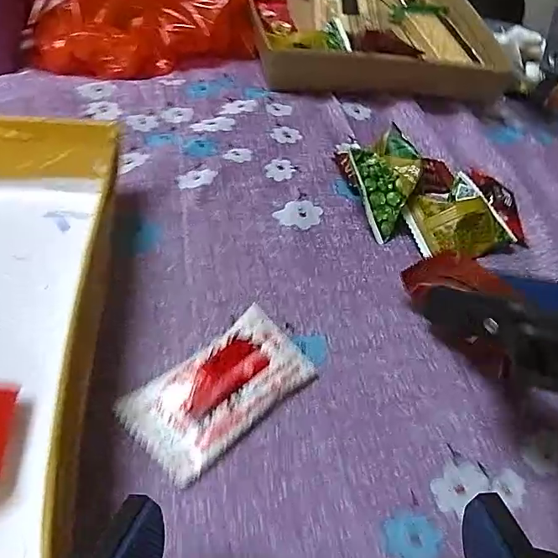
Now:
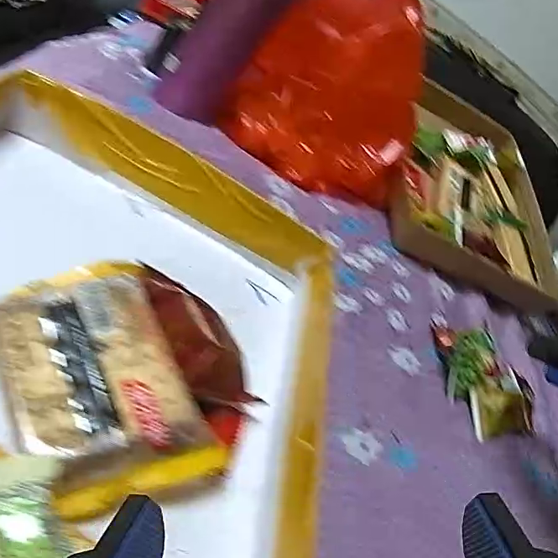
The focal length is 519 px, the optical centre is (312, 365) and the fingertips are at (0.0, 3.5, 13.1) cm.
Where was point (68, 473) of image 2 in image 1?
out of view
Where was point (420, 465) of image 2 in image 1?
[334, 352]
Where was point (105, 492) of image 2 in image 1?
out of view
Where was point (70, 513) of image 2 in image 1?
out of view
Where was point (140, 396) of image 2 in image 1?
out of view
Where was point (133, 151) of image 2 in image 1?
out of view
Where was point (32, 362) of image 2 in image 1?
out of view
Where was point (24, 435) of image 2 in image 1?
out of view
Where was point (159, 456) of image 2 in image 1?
out of view
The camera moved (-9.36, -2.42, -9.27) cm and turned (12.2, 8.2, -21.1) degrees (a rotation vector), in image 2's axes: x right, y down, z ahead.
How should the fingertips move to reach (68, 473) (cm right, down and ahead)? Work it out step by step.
Same point in image 1: out of view, so can't triangulate
Depth by eye ~ 16.0 cm
Right of the camera ~ -8.3 cm
Down from the camera ~ 3.7 cm
Offset = (right, down, depth) - fingertips = (-8.3, 3.7, 16.0) - (0.0, 3.5, 13.1) = (-8.3, 0.2, 2.9) cm
Between the fingers? no
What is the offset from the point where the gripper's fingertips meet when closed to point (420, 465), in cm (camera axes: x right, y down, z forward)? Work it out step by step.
Same point in image 1: (334, 352)
Lens distortion: small
Without the rotation = (334, 352) rotated by (-12.2, -8.2, 21.1) degrees = (243, 457)
Shift in x = 243 - 420 = -177 px
Pixels from centre = 243 - 312 = -69 px
Depth = (focal length * move right - pixels from centre * move ahead) / shift = (519 * (-9.36) - (-69) * (-9.27)) / (-177) = (-4857.84 - 639.63) / (-177) = -5497.47 / (-177) = 31.1 cm
Right of the camera ~ 6.7 cm
Down from the camera ~ 6.1 cm
Offset = (right, down, depth) - fingertips = (6.7, 6.1, 31.1) - (0.0, 3.5, 13.1) = (6.7, 2.6, 18.0) cm
Between the fingers? no
